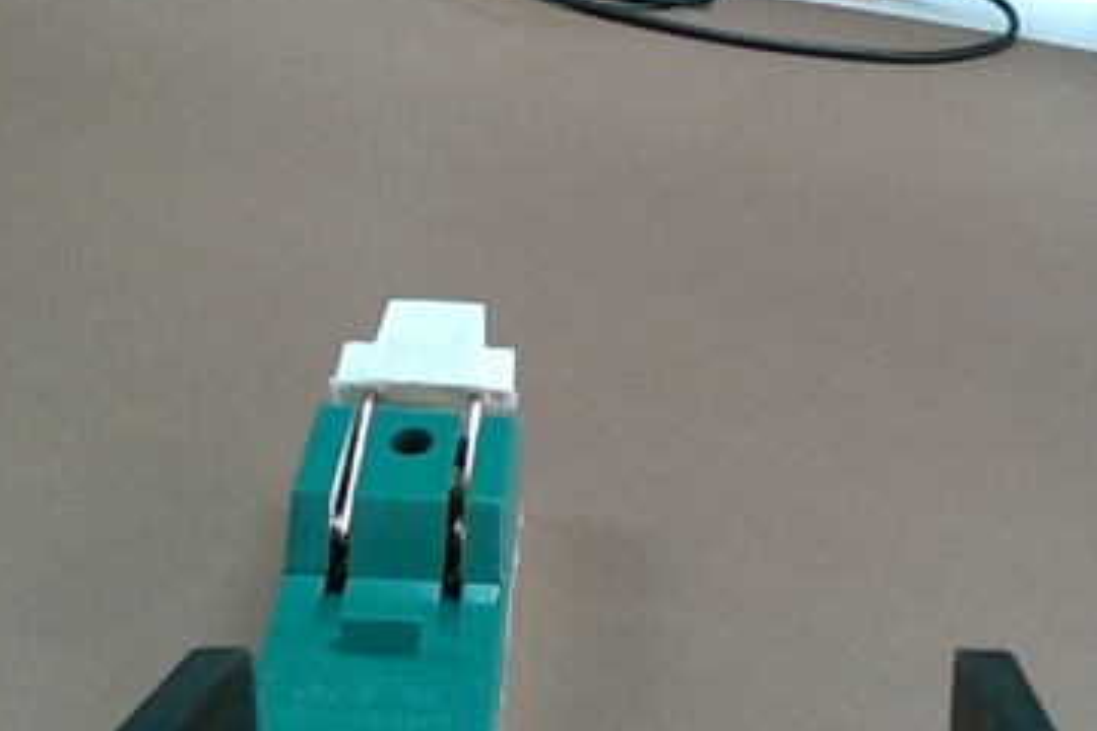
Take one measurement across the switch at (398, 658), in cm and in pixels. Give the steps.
Actual size ≈ 4.3 cm
Edge pixels: (263, 643), (503, 670)
Size in the image = √((503 − 263)² + (670 − 643)²) = 242 px
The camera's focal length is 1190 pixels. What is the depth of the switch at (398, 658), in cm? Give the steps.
Distance from the camera = focal length × actual size ÷ size in the image = 1190 × 4.3 ÷ 242 = 21.1 cm
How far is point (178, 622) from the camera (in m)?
0.25
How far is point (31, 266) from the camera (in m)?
0.35
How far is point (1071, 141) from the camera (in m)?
0.52
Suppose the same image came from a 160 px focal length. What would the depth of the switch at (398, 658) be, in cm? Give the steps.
Distance from the camera = focal length × actual size ÷ size in the image = 160 × 4.3 ÷ 242 = 2.8 cm
